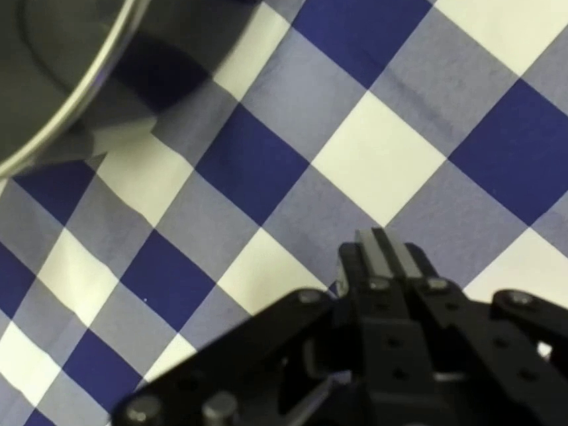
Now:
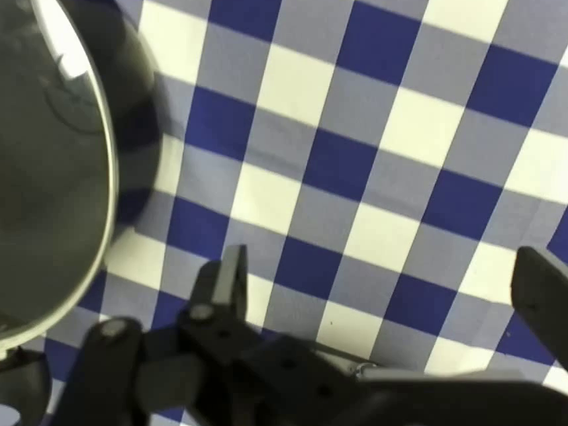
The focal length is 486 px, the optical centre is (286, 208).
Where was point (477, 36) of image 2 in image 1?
out of view
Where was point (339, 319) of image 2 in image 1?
hidden
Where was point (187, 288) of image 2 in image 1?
[196, 244]
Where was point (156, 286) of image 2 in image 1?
[156, 218]
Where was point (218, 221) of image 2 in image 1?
[284, 165]
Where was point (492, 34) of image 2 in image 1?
out of view
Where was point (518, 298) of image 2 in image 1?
on the gripper
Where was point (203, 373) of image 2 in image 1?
on the gripper
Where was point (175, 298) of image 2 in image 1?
[174, 251]
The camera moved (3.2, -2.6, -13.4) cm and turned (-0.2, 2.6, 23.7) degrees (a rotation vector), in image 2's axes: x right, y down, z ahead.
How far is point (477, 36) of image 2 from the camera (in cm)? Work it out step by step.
In image 1: out of view, so can't triangulate
Estimated depth ~ 29.4 cm
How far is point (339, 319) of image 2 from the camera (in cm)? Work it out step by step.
In image 1: hidden, so can't triangulate
Estimated depth ~ 37.0 cm
